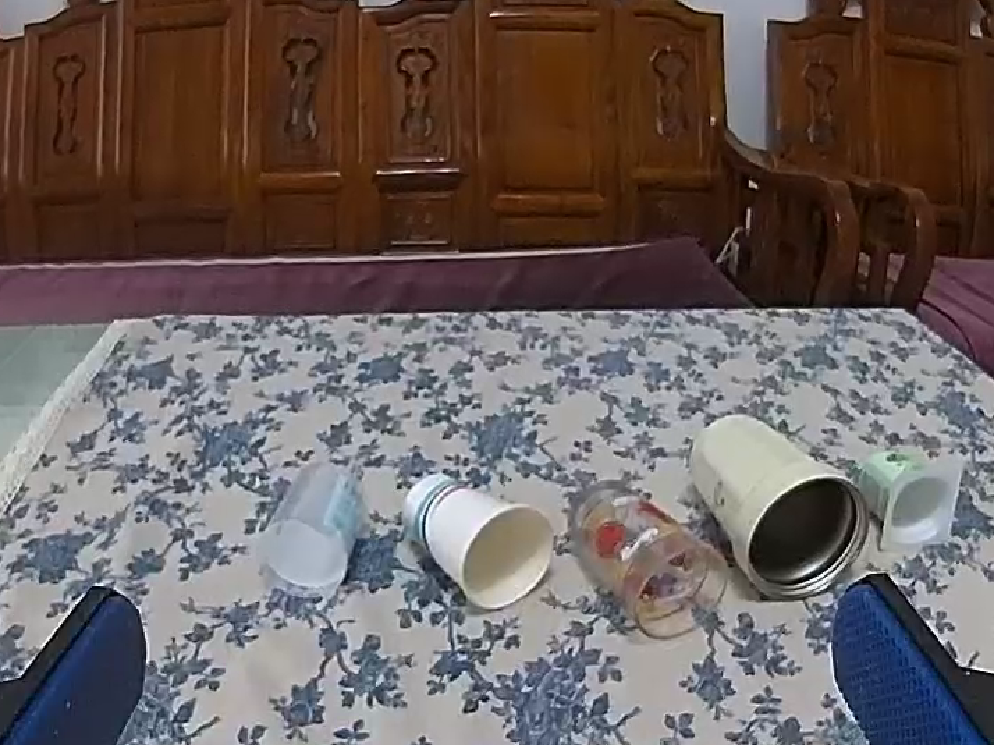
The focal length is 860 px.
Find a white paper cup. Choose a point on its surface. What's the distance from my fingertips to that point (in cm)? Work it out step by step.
Where the fingertips would meet: pixel (490, 571), depth ~ 13.1 cm
White paper cup: pixel (496, 547), depth ~ 52.0 cm
Ahead = object depth - fingertip depth = 52.0 - 13.1 = 38.9 cm
Right of the fingertips ~ 0.3 cm
Down from the fingertips ~ 8.9 cm
Distance = sqrt(ahead**2 + right**2 + down**2) = sqrt(38.9**2 + 0.3**2 + 8.9**2) = 39.9 cm
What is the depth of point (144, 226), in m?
1.568
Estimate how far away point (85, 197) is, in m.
1.552
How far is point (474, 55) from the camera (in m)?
1.559
